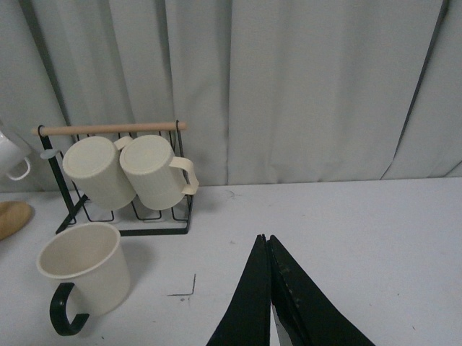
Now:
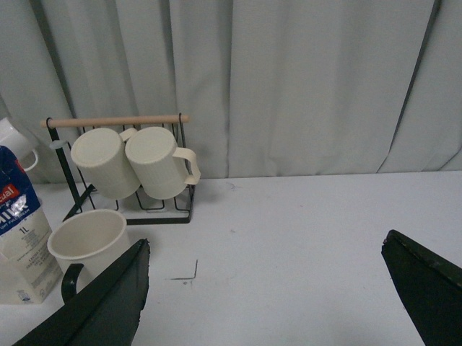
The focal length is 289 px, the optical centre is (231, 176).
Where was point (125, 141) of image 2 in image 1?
[120, 150]
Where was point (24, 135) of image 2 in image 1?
[15, 143]
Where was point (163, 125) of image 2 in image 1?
[160, 133]
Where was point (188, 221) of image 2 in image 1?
[185, 232]
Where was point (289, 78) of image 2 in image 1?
[291, 83]
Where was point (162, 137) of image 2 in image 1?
[158, 146]
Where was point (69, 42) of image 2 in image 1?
[62, 47]
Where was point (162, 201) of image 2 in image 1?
[159, 211]
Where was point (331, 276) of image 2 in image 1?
[336, 291]
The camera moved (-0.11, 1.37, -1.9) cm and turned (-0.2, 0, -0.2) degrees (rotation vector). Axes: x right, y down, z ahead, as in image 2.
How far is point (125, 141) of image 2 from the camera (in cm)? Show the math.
Same point in image 1: (120, 150)
Lens distortion: small
Corrected for the turn = (120, 150) rotated by (0.2, 0, 0.2) degrees = (120, 149)
Disparity in y = 149 - 141 = 8 px, too small to triangulate
Estimated depth ~ 43.9 cm
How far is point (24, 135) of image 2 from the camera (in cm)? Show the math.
Same point in image 1: (15, 143)
Lens distortion: small
Corrected for the turn = (15, 143) rotated by (0.2, 0, 0.2) degrees = (15, 141)
Disparity in x = 15 - 24 = -9 px, too small to triangulate
Estimated depth ~ 49.2 cm
